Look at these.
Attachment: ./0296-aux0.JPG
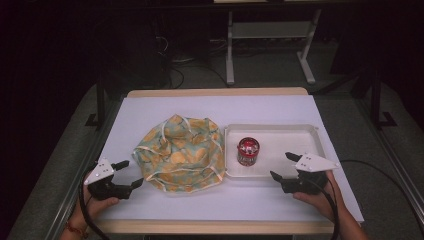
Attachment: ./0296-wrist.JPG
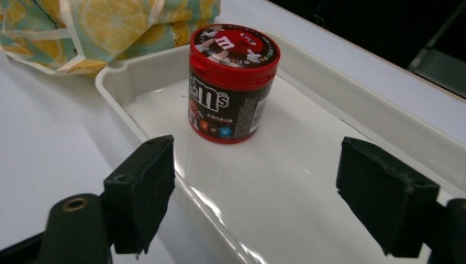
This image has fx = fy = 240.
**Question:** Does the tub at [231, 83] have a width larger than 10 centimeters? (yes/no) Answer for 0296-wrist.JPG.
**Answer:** No

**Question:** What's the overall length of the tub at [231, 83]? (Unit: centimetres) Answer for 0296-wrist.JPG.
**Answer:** 9.1 centimeters

